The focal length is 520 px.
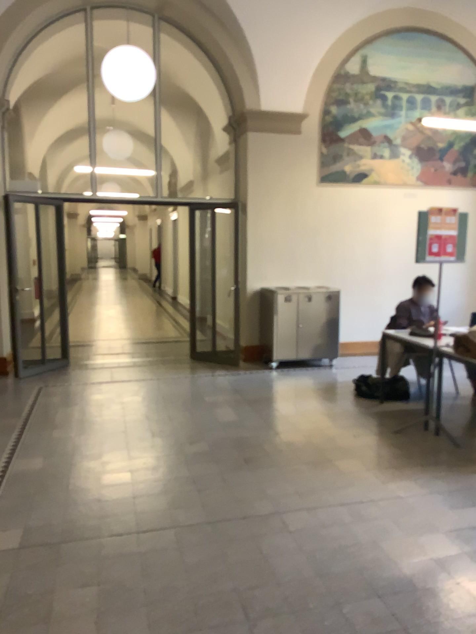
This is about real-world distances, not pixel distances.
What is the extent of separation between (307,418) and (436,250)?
5.87 ft

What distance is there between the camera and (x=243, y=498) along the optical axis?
3211 mm

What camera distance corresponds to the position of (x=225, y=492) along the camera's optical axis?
3273 millimetres

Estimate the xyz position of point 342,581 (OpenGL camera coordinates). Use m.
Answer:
(0.48, -1.25, -2.41)

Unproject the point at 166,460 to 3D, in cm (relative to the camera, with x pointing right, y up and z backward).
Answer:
(-51, -108, -374)

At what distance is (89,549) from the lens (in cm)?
266

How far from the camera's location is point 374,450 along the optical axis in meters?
3.93

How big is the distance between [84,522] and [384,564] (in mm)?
1611

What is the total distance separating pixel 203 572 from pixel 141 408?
2.48 metres

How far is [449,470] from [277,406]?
5.70ft

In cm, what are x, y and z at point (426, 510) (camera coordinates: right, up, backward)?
(110, -117, -305)

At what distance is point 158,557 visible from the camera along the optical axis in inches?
102

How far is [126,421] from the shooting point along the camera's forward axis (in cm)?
452

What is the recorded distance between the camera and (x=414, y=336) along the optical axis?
464 cm

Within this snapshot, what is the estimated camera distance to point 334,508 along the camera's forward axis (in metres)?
3.08

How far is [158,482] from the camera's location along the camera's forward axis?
340 cm

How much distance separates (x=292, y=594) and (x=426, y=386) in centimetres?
251
